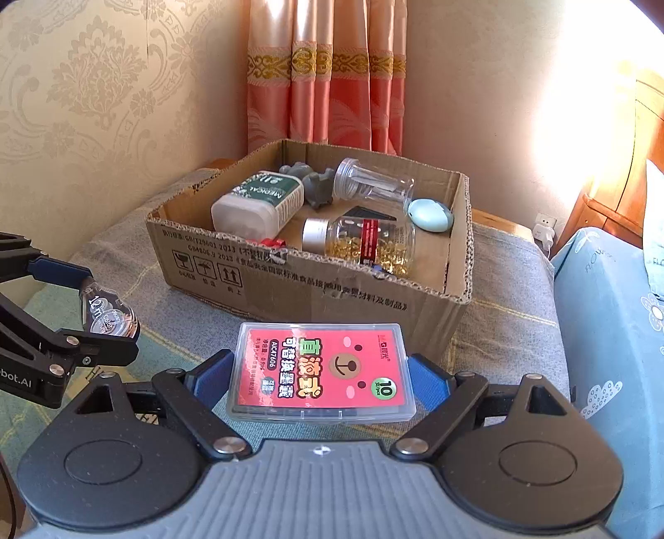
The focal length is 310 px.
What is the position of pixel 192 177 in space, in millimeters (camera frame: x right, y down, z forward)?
(-208, -173, 450)

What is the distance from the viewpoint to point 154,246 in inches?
9.40

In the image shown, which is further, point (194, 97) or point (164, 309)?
point (194, 97)

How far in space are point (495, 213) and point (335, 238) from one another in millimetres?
1016

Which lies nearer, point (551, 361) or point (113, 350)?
point (113, 350)

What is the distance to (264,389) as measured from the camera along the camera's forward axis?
12.3 centimetres

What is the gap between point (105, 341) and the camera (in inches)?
5.00

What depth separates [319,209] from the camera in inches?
14.38

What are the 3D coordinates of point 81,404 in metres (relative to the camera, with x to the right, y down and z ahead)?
(-0.067, 0.034, 0.062)

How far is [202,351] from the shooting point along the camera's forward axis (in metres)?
0.227

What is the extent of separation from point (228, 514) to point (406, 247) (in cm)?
23.3

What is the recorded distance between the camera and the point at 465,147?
90.6 cm

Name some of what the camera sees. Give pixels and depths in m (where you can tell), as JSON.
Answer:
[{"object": "silver cap", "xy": [316, 236], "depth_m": 0.250}, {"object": "grey figurine", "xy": [311, 183], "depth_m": 0.337}, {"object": "open cardboard box", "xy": [316, 294], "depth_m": 0.204}, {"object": "empty clear jar", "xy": [374, 185]}, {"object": "pink curtain", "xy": [328, 79], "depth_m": 0.505}, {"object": "green label", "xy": [272, 188], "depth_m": 0.295}]

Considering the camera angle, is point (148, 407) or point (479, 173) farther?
point (479, 173)

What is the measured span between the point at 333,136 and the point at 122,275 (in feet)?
1.985

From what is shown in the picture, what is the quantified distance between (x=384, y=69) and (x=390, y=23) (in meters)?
0.131

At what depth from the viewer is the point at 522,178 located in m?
0.883

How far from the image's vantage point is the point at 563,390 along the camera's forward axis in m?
0.196
